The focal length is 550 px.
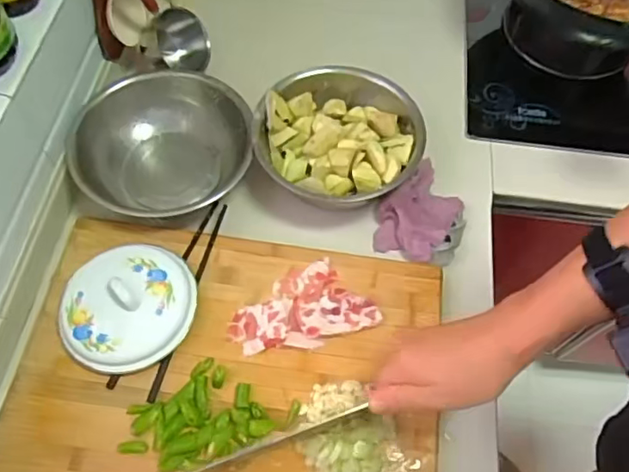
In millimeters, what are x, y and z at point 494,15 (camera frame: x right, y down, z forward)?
(381, -466, 1171)

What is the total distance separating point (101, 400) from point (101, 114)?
362 millimetres

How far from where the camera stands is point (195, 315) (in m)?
0.62

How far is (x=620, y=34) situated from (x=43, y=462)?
33.16 inches

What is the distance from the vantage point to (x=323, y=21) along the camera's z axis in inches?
37.56

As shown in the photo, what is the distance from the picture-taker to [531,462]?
127.1 cm

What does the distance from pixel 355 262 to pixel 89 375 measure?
321 millimetres

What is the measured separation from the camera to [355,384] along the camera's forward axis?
58.6 centimetres

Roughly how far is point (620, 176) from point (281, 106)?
48.3 centimetres

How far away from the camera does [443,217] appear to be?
2.327 feet

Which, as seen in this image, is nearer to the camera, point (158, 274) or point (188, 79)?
point (158, 274)

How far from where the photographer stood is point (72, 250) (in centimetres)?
67.3

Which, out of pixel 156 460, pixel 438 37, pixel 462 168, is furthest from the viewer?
pixel 438 37

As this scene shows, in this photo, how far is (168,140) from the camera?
0.77 metres

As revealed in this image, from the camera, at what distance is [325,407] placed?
562mm

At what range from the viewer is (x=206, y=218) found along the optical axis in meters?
0.69

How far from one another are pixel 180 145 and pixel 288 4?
13.46 inches

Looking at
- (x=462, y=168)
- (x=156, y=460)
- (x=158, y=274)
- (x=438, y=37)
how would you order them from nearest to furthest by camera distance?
(x=156, y=460), (x=158, y=274), (x=462, y=168), (x=438, y=37)

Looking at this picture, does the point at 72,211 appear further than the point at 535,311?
Yes

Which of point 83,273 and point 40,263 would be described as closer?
point 83,273

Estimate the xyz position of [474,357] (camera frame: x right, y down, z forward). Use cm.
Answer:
(13.1, 9.9, 45.2)

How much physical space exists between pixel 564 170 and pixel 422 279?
0.30 m

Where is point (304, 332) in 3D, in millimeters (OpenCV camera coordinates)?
(-11, 107, 611)
